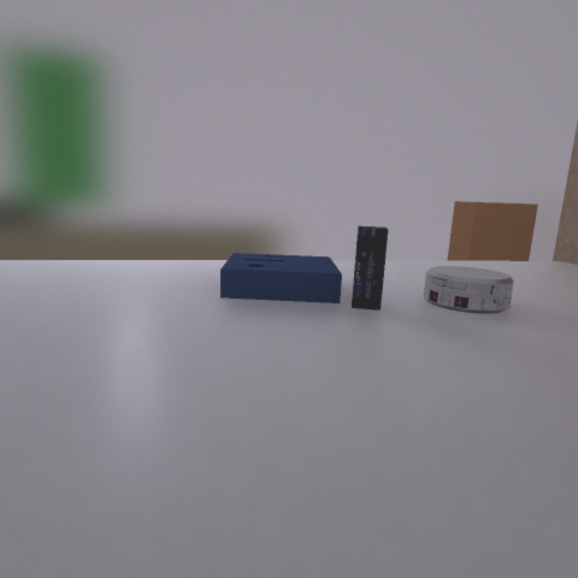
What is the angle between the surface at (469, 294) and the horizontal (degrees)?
90 deg
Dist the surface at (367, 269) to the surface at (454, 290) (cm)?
9.2 cm
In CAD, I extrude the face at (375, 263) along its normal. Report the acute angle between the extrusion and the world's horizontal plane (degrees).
0 deg
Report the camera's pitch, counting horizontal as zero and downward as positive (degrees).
12 deg
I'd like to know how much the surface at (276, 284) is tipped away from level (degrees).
90 deg
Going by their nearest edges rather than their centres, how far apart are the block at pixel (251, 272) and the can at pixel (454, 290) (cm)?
9.4 cm
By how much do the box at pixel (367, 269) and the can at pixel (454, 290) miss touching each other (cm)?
5.6 cm
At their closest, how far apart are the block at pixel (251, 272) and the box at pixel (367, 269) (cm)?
1.2 cm
